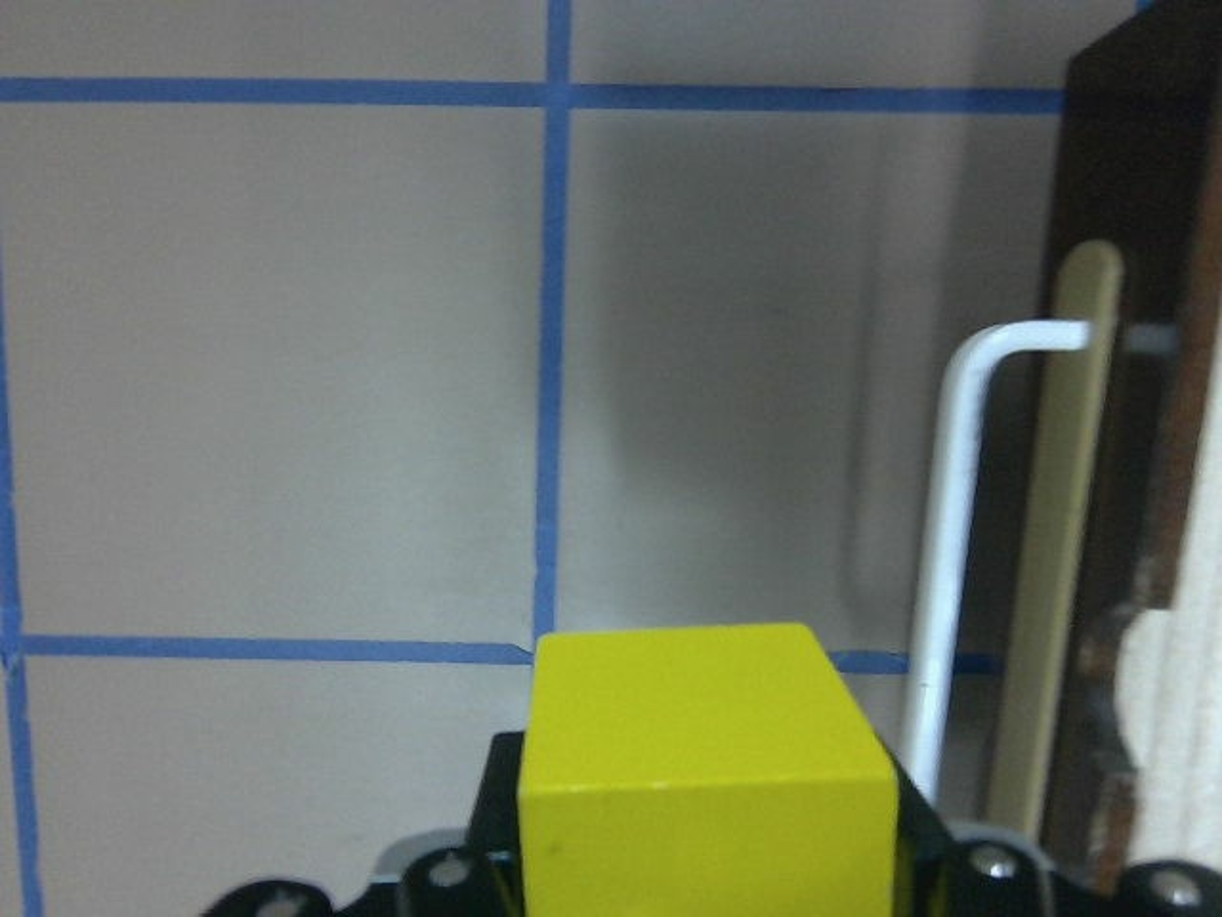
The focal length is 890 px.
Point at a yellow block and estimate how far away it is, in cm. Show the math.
Position in the image: (711, 778)
Endpoints: (522, 770), (892, 770)
Span in the image = 892 - 522 = 370 px
Actual span ~ 5.0 cm
Distance from the camera = focal length * actual span / span in the image = 890 * 5.0 / 370 = 12.0 cm
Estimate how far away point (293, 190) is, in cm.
37.2
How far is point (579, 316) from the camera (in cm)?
38.0
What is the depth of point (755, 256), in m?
0.377
